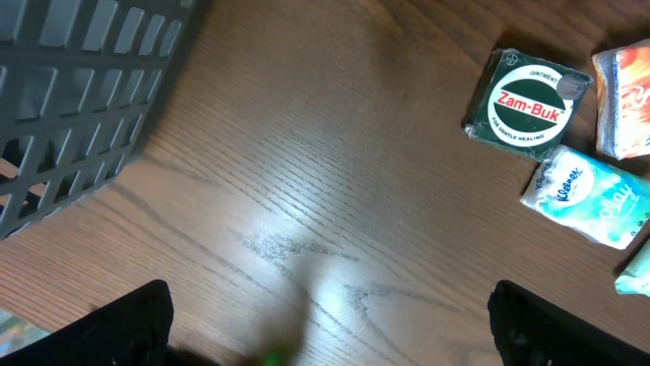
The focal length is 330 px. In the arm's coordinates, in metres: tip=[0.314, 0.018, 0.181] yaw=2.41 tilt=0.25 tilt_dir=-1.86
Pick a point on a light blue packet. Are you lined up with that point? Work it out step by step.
Light blue packet: at (587, 194)
Where the gripper would land: (350, 171)
Gap right in the picture ≈ 0.170 m
Gap up in the picture ≈ -0.006 m
Picture right, in the arm's axes = (cos(yaw), sin(yaw)) = (cos(2.41), sin(2.41)) = (-0.744, 0.668)
Picture up, in the arm's axes = (-sin(yaw), cos(yaw)) = (-0.668, -0.744)
Move = gap right × picture right + gap up × picture up = 0.170 × (-0.744, 0.668) + (-0.006) × (-0.668, -0.744) = (-0.122, 0.118) m
Target = tip + move = (0.314, 0.018) + (-0.122, 0.118) = (0.192, 0.136) m
Distance to move = √((-0.122)² + 0.118²) = 0.170 m
Lined up (within 0.02 m)? 0.170 ≥ 0.02, so no
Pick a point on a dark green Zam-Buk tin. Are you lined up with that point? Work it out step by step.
Dark green Zam-Buk tin: at (531, 90)
Where the gripper would land: (350, 171)
Gap right in the picture ≈ 0.125 m
Gap up in the picture ≈ 0.065 m
Picture right, in the arm's axes = (cos(yaw), sin(yaw)) = (cos(2.41), sin(2.41)) = (-0.744, 0.668)
Picture up, in the arm's axes = (-sin(yaw), cos(yaw)) = (-0.668, -0.744)
Move = gap right × picture right + gap up × picture up = 0.125 × (-0.744, 0.668) + 0.065 × (-0.668, -0.744) = (-0.136, 0.035) m
Target = tip + move = (0.314, 0.018) + (-0.136, 0.035) = (0.178, 0.053) m
Distance to move = √((-0.136)² + 0.035²) = 0.140 m
Lined up (within 0.02 m)? 0.140 ≥ 0.02, so no
